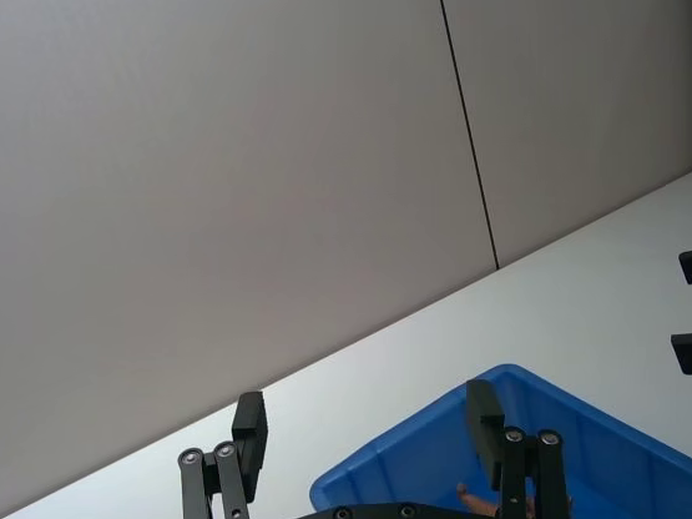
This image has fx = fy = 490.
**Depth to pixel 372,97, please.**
about 22.2 in

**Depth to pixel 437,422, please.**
about 13.9 in

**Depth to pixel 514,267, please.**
about 26.3 in

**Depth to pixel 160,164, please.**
about 19.3 in

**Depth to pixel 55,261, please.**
about 18.5 in

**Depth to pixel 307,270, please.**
about 22.8 in

